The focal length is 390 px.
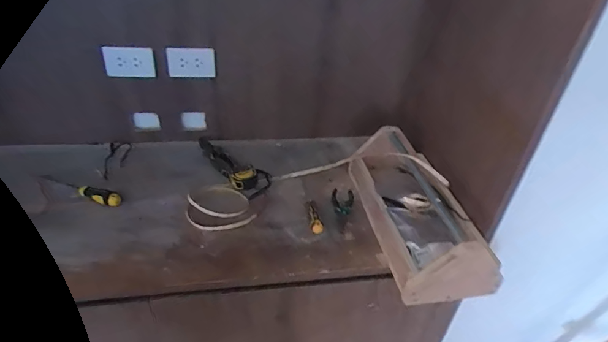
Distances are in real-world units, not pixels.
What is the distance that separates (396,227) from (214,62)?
621 mm

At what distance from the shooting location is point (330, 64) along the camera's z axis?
1.085 metres

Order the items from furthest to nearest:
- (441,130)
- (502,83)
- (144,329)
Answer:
1. (441,130)
2. (502,83)
3. (144,329)

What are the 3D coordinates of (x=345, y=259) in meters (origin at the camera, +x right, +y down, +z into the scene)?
(0.090, 0.192, 0.858)

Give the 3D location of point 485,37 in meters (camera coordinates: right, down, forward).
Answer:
(0.444, -0.328, 0.968)

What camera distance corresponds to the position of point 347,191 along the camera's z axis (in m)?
1.022

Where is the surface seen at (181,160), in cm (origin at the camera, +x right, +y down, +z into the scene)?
(-33.8, -3.0, 109.2)

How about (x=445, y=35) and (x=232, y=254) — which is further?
(x=445, y=35)

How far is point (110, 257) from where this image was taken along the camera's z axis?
0.804 metres

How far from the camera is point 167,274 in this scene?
2.568 feet

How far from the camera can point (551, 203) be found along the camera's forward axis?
1045 millimetres

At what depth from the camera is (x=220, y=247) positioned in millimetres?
857

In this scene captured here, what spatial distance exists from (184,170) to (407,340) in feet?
2.452

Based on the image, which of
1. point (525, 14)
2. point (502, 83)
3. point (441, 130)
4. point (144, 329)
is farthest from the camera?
point (441, 130)

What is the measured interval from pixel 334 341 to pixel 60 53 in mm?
997

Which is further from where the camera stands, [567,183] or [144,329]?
[567,183]

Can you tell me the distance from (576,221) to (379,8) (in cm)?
75.5

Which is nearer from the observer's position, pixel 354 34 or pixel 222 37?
pixel 222 37

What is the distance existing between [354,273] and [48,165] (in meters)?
0.832

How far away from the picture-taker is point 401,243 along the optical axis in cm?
81.0

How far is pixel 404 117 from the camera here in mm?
1174

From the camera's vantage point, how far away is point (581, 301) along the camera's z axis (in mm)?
1094

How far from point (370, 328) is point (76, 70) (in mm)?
999
